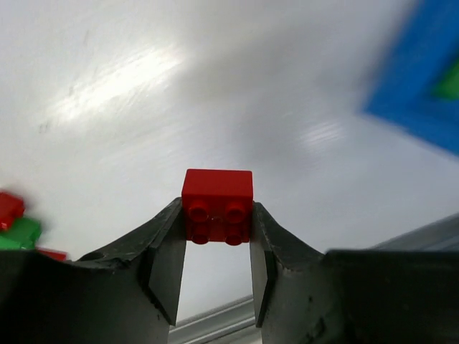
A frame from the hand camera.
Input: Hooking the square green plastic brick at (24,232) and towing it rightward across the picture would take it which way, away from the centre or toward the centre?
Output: Toward the centre
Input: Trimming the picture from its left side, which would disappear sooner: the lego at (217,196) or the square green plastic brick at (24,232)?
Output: The square green plastic brick
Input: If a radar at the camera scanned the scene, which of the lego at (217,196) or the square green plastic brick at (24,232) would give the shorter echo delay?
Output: The lego
